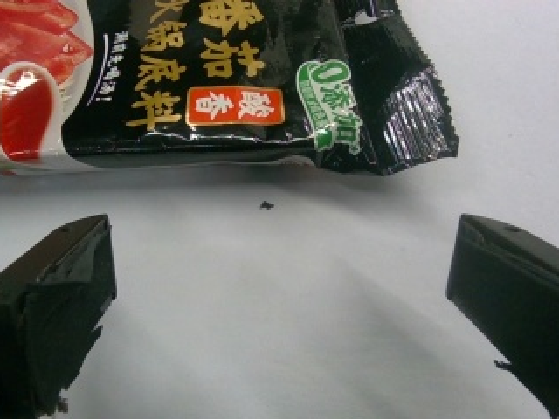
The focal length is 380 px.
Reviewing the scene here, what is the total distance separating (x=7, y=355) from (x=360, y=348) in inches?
4.00

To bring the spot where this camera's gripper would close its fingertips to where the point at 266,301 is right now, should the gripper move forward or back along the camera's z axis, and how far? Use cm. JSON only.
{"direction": "forward", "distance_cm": 2.0}

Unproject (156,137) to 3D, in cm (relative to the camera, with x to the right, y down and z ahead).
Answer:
(-4.2, -2.5, 12.7)

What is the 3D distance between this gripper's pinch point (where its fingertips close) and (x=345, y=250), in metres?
0.04

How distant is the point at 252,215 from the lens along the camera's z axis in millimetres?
148

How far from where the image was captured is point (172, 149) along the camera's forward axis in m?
0.13

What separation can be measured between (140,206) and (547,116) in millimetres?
181

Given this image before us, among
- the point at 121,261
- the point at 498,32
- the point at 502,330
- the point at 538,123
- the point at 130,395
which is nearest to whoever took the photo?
the point at 502,330

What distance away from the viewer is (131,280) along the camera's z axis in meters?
0.13

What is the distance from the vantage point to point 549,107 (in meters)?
0.18

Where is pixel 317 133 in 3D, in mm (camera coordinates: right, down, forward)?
(13, -26, 132)

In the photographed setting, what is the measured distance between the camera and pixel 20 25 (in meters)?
0.14

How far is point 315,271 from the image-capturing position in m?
0.14

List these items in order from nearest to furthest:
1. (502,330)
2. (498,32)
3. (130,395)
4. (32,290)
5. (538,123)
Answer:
(32,290)
(502,330)
(130,395)
(538,123)
(498,32)

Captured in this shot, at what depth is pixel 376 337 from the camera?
0.13 meters

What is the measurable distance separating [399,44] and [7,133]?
144 millimetres

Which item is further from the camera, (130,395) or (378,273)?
(378,273)

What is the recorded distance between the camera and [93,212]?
0.15m

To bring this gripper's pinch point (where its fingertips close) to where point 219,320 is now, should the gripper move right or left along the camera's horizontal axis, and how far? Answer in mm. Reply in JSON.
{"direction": "left", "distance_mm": 20}

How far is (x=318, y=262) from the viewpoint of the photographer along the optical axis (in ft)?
0.46

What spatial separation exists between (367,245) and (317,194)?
2.8cm

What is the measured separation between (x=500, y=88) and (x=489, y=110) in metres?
0.02

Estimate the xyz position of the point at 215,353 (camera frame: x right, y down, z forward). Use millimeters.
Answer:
(-21, 48, 124)

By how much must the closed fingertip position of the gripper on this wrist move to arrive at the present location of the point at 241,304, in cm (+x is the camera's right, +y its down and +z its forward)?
(-1.2, 2.7, 1.9)

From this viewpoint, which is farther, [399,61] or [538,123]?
[538,123]

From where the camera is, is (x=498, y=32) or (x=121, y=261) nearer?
(x=121, y=261)
